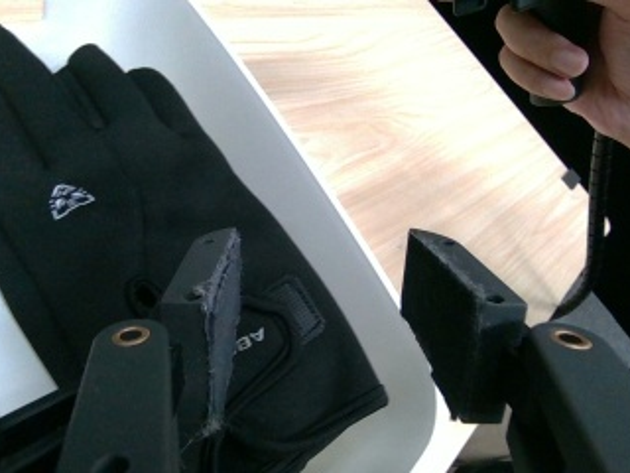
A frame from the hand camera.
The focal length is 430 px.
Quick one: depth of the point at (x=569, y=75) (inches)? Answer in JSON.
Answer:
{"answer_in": 9.0}
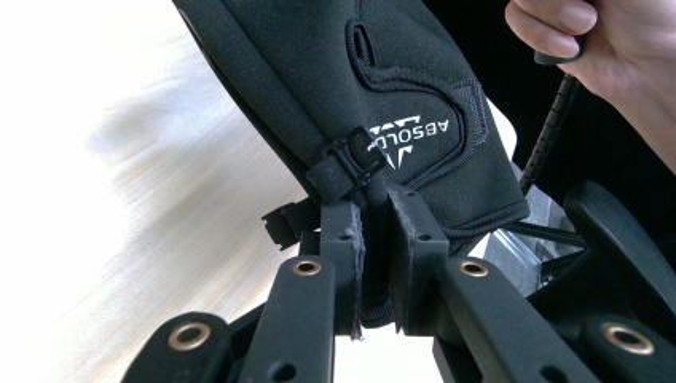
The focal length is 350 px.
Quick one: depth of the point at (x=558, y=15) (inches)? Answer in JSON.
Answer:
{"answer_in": 6.8}
